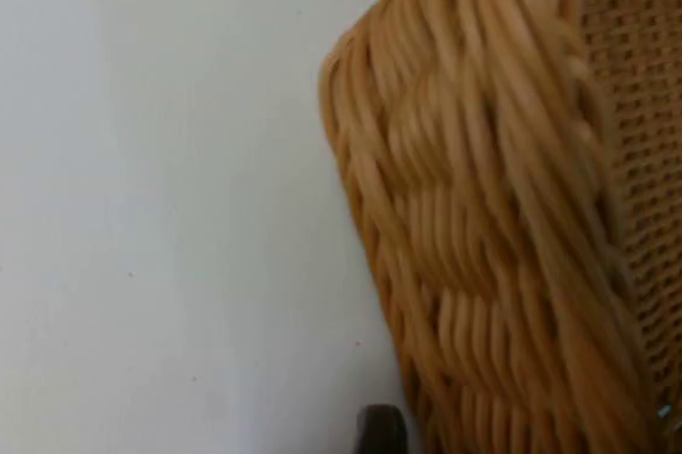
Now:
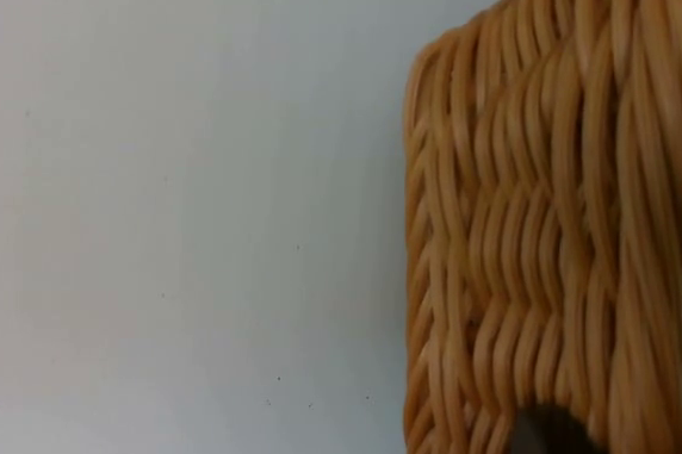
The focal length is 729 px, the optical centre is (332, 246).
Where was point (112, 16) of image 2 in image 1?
out of view
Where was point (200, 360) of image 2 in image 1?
out of view
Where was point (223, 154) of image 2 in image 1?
[226, 214]
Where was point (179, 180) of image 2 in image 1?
[157, 268]
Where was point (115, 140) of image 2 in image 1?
[31, 214]
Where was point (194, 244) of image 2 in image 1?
[197, 373]
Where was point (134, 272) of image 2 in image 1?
[95, 444]
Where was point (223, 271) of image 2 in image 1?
[249, 407]
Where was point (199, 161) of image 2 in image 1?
[188, 231]
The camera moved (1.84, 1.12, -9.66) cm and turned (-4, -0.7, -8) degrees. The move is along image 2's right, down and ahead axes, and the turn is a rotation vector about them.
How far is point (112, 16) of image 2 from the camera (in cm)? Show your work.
Same point in image 1: out of view, so can't triangulate
Depth by eye: about 21.0 cm
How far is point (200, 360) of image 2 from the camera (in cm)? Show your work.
Same point in image 1: out of view, so can't triangulate
Depth by eye: about 24.4 cm
